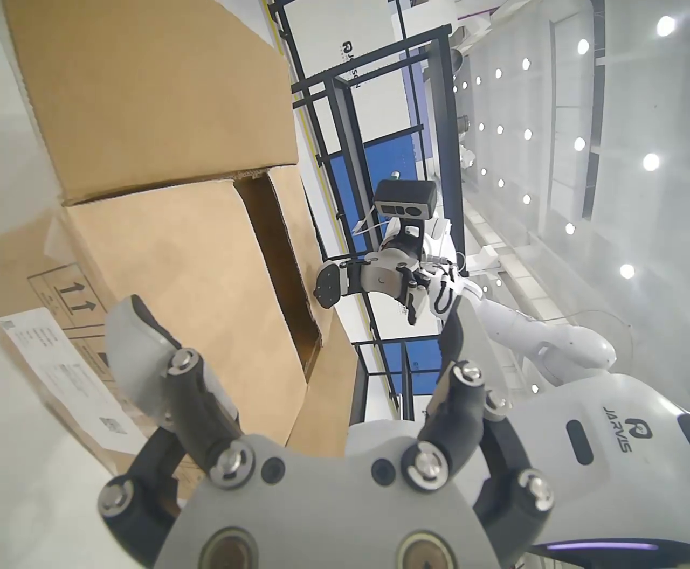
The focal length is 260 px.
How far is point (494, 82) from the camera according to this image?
4402 mm

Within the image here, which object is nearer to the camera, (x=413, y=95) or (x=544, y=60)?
(x=413, y=95)

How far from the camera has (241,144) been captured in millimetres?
210

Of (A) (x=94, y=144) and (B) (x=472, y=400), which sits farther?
(A) (x=94, y=144)

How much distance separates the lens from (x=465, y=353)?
0.088 metres

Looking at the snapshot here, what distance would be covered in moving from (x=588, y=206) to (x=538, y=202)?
784 millimetres

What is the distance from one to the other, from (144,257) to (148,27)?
0.117 m

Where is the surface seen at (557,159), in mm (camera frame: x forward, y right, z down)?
(4129, 3871, -2202)

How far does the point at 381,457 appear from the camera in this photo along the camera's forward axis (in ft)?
0.198

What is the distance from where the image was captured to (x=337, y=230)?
3.333m

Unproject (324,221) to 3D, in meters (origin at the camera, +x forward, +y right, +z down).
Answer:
(3.031, -0.064, -0.797)

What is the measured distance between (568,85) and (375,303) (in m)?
4.564

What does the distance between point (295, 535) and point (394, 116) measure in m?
3.138

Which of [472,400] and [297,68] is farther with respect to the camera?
[297,68]

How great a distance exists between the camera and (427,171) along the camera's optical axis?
2.752m

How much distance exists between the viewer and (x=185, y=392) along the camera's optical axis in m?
0.072

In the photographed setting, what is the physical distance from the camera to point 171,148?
141 millimetres

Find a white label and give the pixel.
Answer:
(60, 350)
